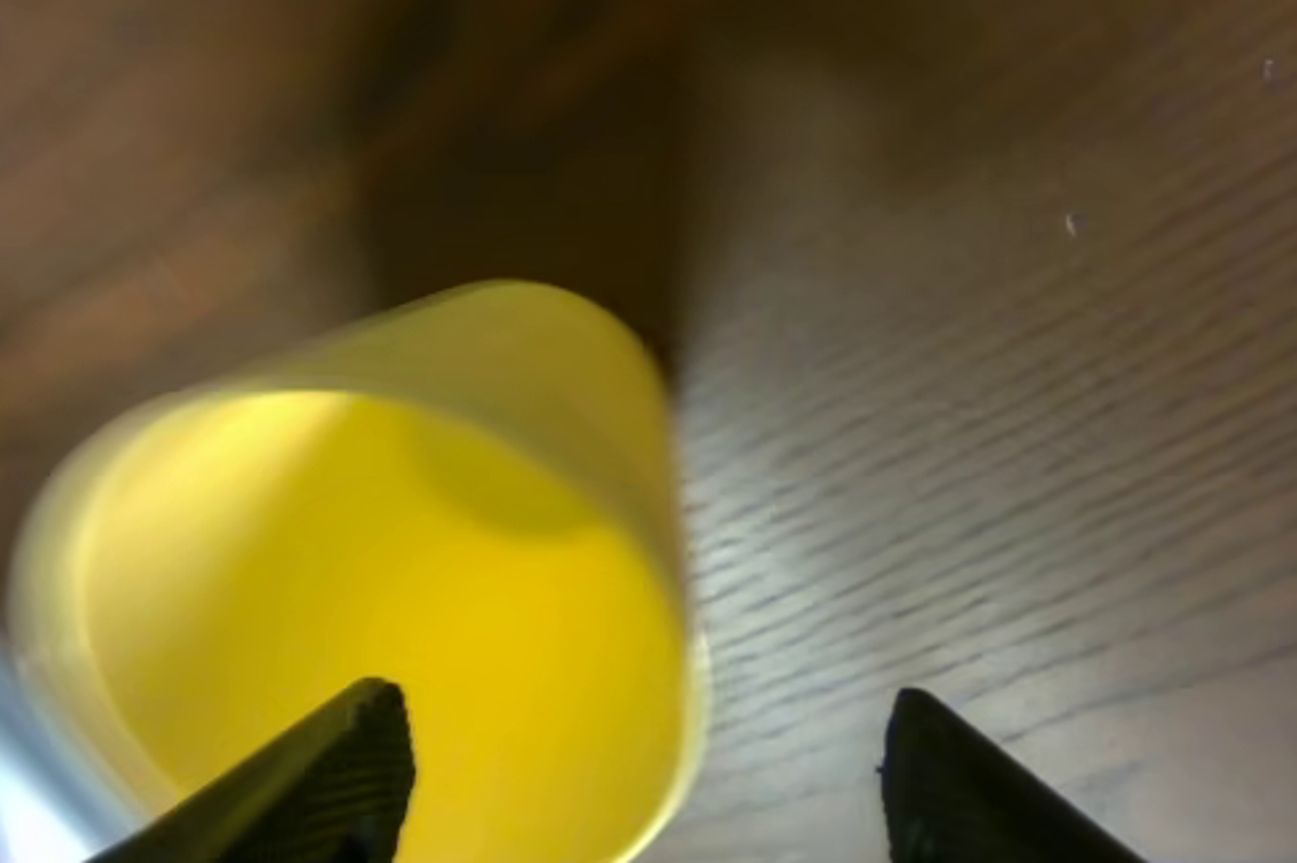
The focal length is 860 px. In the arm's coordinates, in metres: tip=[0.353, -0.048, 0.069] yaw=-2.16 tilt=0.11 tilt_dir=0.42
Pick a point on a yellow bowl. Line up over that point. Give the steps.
Yellow bowl: at (387, 509)
Where the gripper would land: (676, 476)
Gap right in the picture ≈ -0.050 m
Gap up in the picture ≈ 0.000 m
Picture right, in the arm's axes = (cos(yaw), sin(yaw)) = (cos(-2.16), sin(-2.16)) = (-0.556, -0.831)
Picture up, in the arm's axes = (-sin(yaw), cos(yaw)) = (0.831, -0.556)
Move = gap right × picture right + gap up × picture up = -0.050 × (-0.556, -0.831) + 0.000 × (0.831, -0.556) = (0.028, 0.042) m
New position = tip + move = (0.353, -0.048) + (0.028, 0.042) = (0.381, -0.006) m
Length of the move = √(0.028² + 0.042²) = 0.050 m
Lined up before the move (within 0.02 m)? 0.050 ≥ 0.02, so no
